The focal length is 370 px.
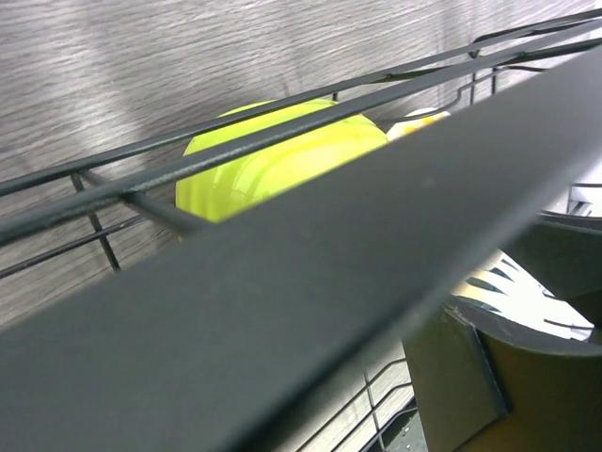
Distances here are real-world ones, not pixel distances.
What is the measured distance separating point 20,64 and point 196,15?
0.219 feet

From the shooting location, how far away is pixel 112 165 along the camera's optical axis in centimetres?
14.7

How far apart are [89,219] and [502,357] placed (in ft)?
0.481

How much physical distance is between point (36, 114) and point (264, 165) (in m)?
0.083

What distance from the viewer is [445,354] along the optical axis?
98 millimetres

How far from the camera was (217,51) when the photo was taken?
0.525 feet

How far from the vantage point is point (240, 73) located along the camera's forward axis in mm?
169

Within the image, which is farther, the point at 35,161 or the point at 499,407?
the point at 35,161

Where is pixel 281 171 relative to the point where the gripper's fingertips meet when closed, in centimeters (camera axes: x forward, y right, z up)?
(-3.1, -0.3, 3.6)

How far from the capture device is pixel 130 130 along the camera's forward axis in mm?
147

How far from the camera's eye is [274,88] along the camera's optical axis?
182mm

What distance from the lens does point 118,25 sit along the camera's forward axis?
5.32 inches

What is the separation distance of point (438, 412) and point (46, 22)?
17.4cm

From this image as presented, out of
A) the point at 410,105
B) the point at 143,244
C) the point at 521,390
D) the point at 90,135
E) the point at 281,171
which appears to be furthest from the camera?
the point at 410,105

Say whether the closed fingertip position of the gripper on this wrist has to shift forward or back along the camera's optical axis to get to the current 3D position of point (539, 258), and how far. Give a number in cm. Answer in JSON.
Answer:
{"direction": "forward", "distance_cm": 3.1}

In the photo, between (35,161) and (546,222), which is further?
(546,222)

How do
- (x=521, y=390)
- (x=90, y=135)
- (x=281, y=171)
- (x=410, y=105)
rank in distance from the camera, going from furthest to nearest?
(x=410, y=105) > (x=90, y=135) > (x=281, y=171) > (x=521, y=390)

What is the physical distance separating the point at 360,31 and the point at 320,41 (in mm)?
31

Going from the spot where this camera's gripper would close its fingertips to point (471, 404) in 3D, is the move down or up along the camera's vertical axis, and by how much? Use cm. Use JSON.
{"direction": "down", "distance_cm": 2.2}

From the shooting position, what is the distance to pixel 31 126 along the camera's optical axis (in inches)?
4.99

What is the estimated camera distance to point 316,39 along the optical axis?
190mm

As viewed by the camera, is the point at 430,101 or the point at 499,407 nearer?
the point at 499,407

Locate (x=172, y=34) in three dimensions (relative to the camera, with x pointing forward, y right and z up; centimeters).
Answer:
(14.7, -5.2, 7.8)

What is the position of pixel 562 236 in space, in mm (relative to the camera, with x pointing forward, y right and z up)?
(167, 119, -4)

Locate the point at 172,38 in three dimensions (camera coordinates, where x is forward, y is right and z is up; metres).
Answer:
(0.147, -0.052, 0.076)

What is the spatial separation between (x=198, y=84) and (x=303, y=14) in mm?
67

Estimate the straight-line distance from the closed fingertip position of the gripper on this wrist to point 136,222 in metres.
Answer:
0.070
